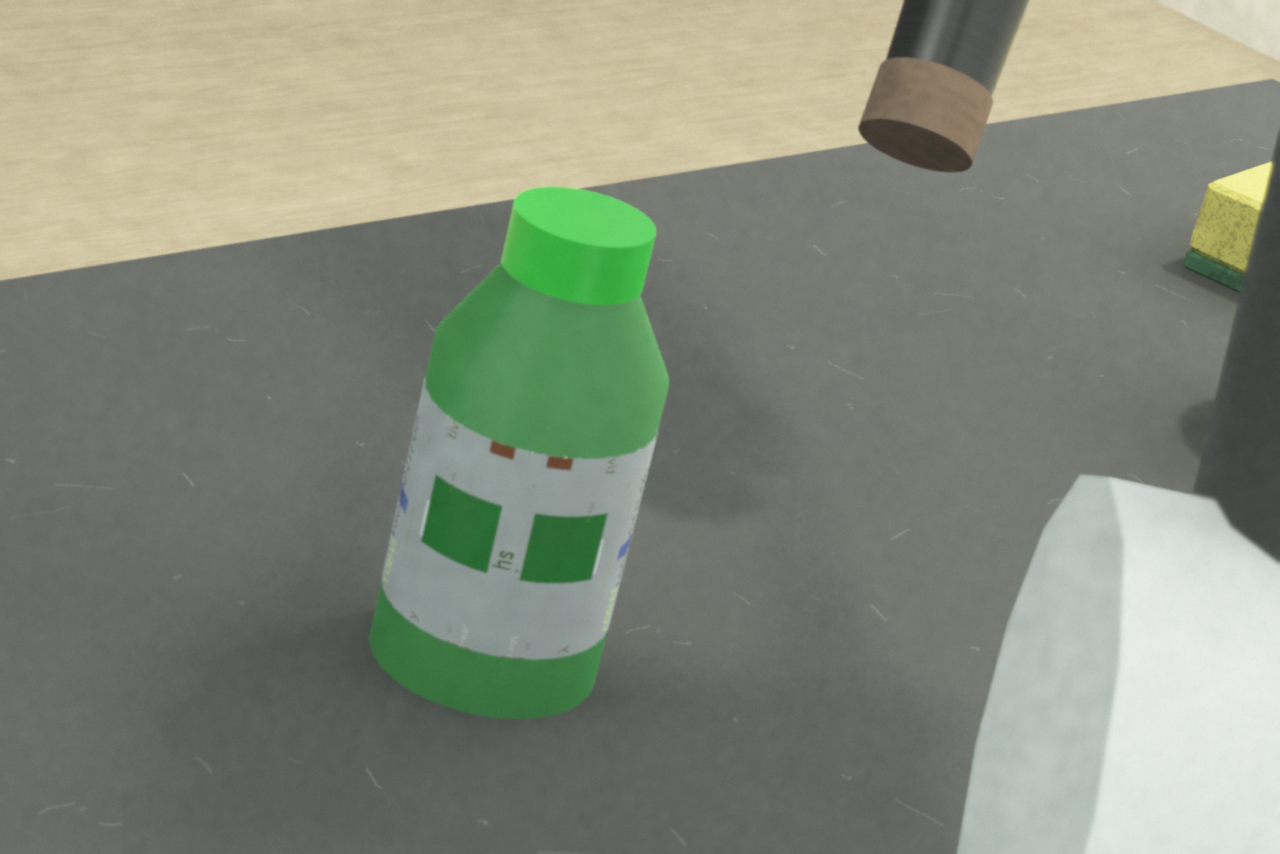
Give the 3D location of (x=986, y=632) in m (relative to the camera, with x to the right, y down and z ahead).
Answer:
(0.084, 0.050, 0.760)

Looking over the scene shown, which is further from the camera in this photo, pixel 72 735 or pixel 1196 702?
pixel 72 735

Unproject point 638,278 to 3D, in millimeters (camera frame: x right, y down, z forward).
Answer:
(0, -31, 649)

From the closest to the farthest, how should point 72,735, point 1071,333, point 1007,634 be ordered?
point 1007,634, point 72,735, point 1071,333

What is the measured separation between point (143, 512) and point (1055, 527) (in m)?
0.35

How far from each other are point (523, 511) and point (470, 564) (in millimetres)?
17

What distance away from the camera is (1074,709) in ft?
1.25

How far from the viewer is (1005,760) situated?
1.367ft

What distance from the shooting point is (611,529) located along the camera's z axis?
0.66 metres

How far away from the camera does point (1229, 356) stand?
39.6 centimetres

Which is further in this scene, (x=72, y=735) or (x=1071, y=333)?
(x=1071, y=333)

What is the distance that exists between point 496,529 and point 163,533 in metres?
0.10

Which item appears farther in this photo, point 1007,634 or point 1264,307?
point 1007,634

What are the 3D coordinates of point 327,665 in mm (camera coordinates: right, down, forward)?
(-67, 51, 677)

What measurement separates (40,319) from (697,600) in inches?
7.39

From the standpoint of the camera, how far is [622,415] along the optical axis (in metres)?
0.65

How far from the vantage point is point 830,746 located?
0.69 meters

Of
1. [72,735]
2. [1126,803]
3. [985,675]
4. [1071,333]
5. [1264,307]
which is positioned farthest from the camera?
[1071,333]

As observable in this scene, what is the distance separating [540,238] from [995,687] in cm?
22.9

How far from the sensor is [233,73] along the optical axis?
306.1 cm

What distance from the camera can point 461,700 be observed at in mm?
671

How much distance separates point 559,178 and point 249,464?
7.427 ft

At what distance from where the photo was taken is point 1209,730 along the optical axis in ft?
1.19
